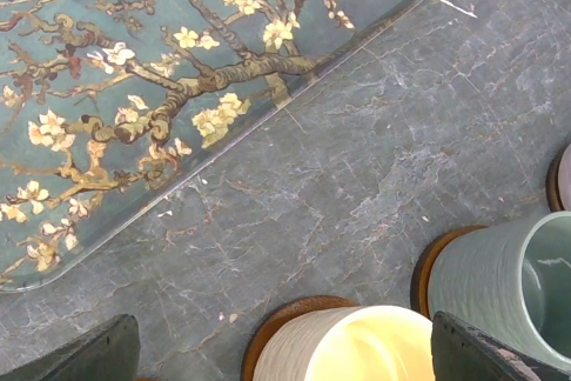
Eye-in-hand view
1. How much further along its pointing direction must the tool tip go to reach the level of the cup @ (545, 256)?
13.6 cm
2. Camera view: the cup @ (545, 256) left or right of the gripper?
Right
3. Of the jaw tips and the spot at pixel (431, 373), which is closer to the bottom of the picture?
The spot at pixel (431, 373)
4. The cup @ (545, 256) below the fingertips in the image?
No
